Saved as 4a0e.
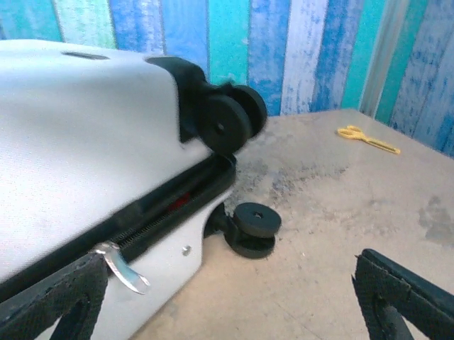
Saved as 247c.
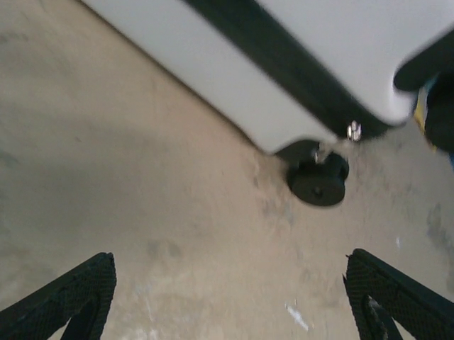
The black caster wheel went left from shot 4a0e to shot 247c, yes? no
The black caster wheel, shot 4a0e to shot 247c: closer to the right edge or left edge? right edge
